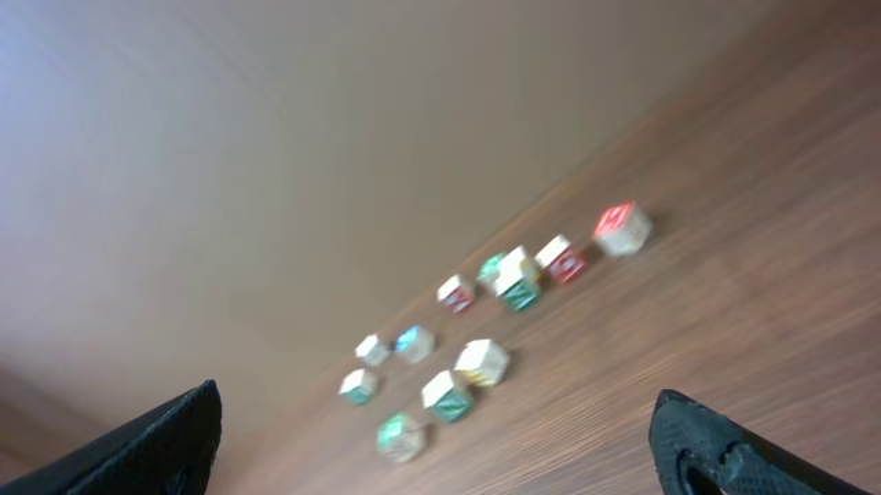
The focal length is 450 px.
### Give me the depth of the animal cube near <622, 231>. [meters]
0.381 meters

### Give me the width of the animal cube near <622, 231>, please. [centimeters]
4.6 centimeters

